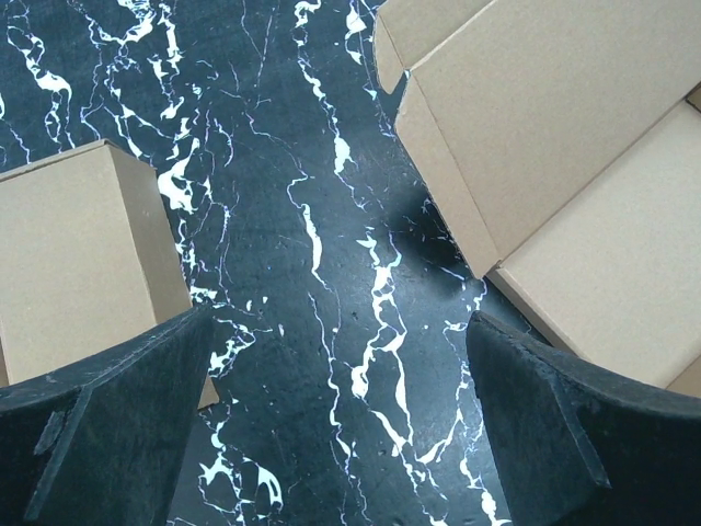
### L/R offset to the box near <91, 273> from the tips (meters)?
Probably 0.150 m to the left.

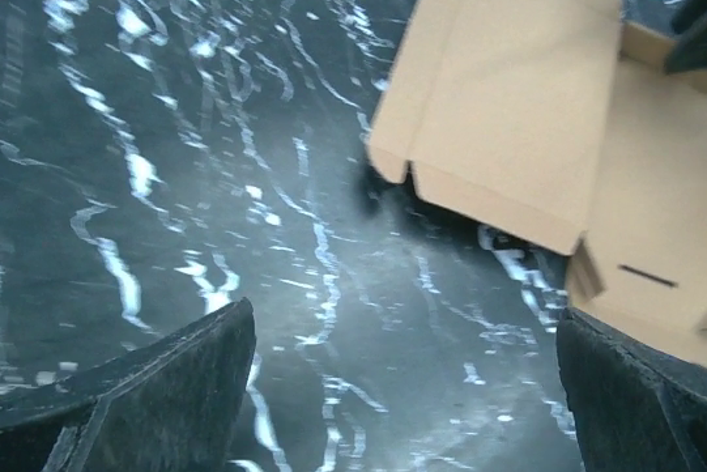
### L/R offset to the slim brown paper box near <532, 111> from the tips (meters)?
Probably 0.088 m to the right.

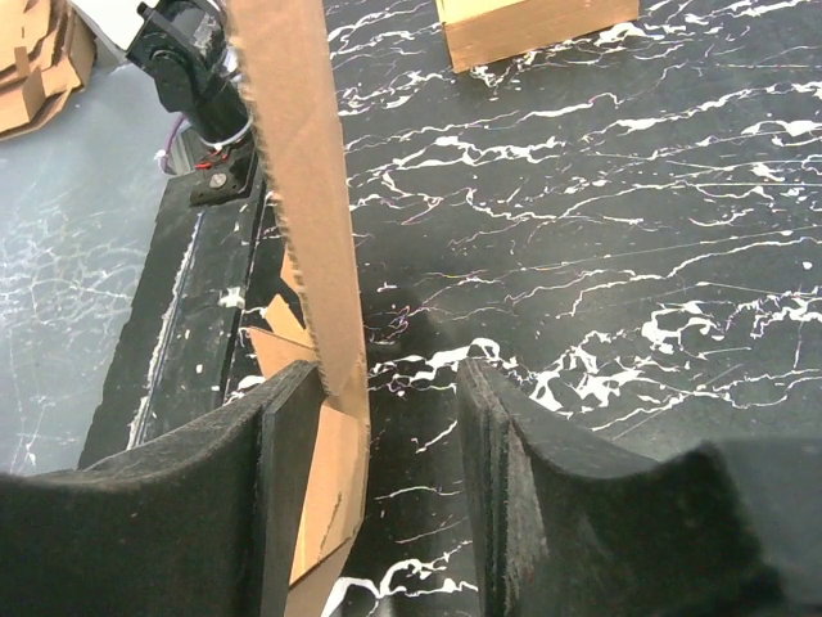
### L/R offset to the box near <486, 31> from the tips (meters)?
Probably 0.086 m to the right.

